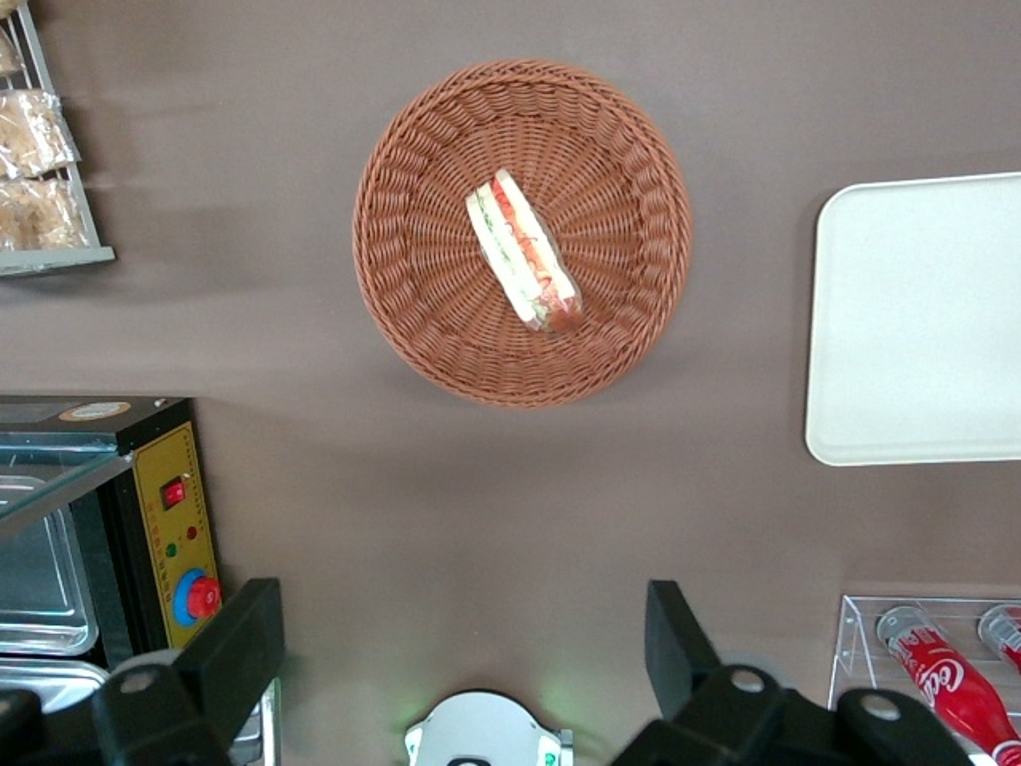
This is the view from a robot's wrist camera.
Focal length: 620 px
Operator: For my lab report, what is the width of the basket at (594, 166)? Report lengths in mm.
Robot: 290 millimeters.
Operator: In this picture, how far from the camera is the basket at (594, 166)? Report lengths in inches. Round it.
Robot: 22 inches.
